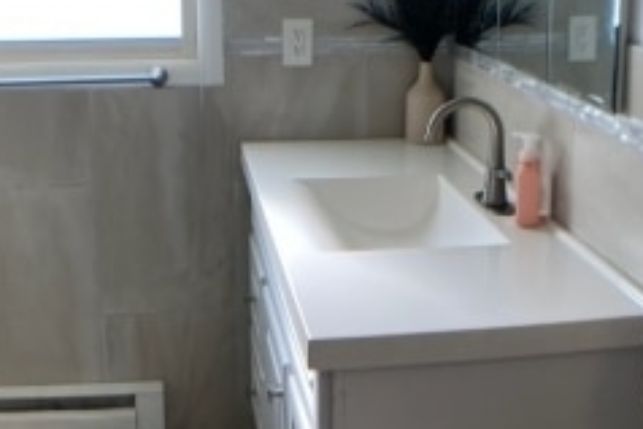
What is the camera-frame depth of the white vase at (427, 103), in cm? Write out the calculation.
Edge pixels: (434, 70), (406, 141)
Actual size parallel to the image plane ≈ 20.0 cm
Apparent size = √((434 − 406)² + (141 − 70)²) = 76 px
Focal length ≈ 1040 px
Depth = focal length × actual size ÷ apparent size = 1040 × 20.0 ÷ 76 = 273.7 cm
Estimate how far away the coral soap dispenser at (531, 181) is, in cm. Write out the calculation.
Edge pixels: (529, 134), (528, 229)
Actual size parallel to the image plane ≈ 18.6 cm
Apparent size = √((529 − 528)² + (229 − 134)²) = 95 px
Depth = focal length × actual size ÷ apparent size = 1040 × 18.6 ÷ 95 = 203.6 cm
